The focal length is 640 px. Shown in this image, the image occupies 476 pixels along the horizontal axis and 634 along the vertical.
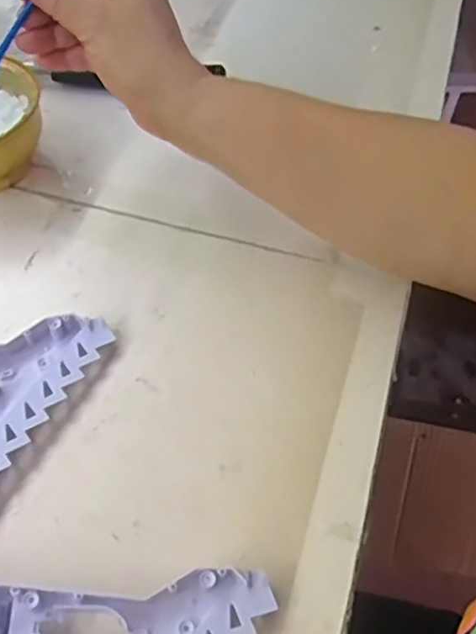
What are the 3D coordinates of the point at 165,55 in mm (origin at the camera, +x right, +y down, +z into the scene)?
(-38, -138, 337)

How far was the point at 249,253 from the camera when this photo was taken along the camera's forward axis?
413 millimetres

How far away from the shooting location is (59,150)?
0.465 meters

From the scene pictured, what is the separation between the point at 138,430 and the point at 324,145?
18.2 centimetres

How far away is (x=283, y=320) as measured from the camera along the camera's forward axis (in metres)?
0.389

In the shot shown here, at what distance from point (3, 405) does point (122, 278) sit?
0.108m

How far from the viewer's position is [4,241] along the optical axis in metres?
0.416

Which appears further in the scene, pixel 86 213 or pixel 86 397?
pixel 86 213

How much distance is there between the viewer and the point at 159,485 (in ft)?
1.075

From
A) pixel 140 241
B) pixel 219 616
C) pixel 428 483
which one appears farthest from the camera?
pixel 428 483

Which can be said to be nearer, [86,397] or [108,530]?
[108,530]

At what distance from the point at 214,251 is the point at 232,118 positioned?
3.84 inches

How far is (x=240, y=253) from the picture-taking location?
413 mm

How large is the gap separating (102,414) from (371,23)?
42.3cm

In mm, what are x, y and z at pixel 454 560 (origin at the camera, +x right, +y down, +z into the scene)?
(263, 297, 775)

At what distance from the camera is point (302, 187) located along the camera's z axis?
352 mm

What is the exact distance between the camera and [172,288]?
0.396 meters

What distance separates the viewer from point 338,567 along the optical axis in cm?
30.8

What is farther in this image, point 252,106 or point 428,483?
point 428,483

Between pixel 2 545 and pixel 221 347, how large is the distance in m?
0.157

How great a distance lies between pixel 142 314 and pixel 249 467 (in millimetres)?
115

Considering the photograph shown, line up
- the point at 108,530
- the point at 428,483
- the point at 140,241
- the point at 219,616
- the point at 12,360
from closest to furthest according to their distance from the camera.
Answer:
the point at 219,616 < the point at 108,530 < the point at 12,360 < the point at 140,241 < the point at 428,483

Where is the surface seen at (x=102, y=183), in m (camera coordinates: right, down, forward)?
(-0.095, -0.093, 0.443)
